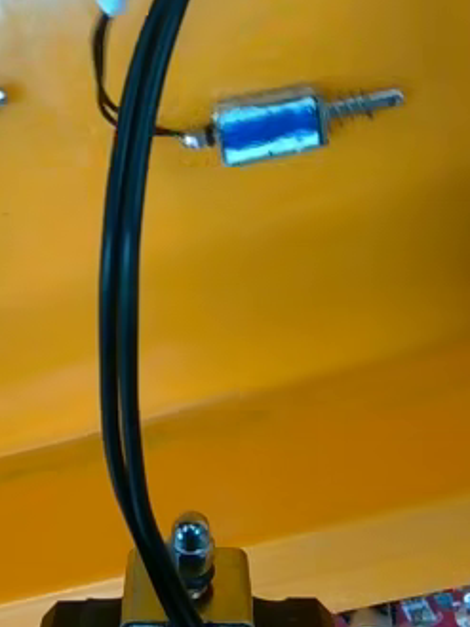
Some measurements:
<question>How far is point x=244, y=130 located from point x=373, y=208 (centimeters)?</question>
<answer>About 5.1 centimeters, straight-line.</answer>
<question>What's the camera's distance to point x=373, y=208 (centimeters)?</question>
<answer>Estimated at 22.9 centimeters.</answer>
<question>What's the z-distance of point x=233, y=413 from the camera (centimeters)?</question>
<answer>Point x=233, y=413 sits about 25.5 centimeters away.</answer>
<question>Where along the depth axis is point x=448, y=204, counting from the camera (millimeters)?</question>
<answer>It's roughly 229 millimeters from the lens.</answer>
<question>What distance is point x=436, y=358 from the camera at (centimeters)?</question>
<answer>I'd estimate 25.0 centimeters.</answer>
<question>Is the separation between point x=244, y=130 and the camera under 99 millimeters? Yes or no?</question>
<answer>No.</answer>
